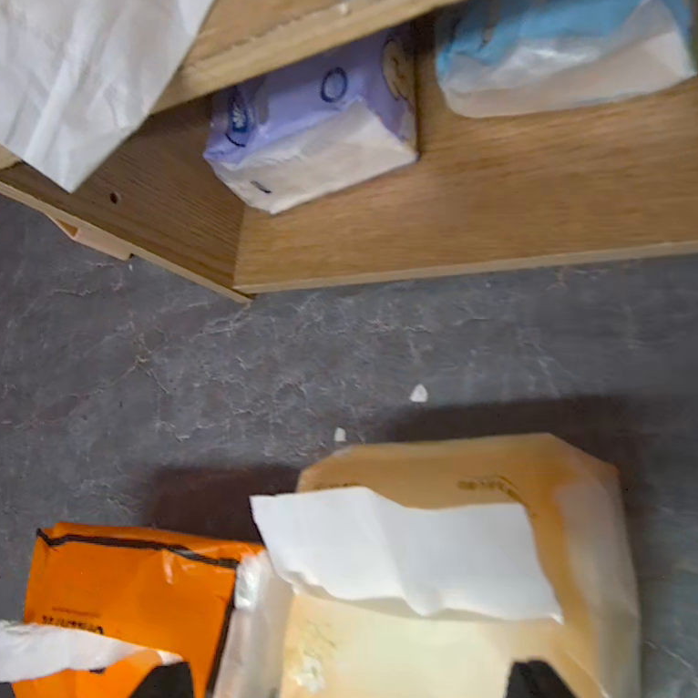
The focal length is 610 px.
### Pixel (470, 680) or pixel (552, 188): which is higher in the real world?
Pixel (470, 680).

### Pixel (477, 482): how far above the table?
5 cm.

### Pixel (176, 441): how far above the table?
0 cm.

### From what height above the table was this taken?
26 cm.

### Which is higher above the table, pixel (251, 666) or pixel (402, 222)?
Pixel (251, 666).

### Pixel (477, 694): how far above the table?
6 cm.

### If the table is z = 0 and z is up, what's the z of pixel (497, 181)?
2 cm.

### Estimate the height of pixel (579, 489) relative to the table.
4 cm.

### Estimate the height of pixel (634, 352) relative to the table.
0 cm.

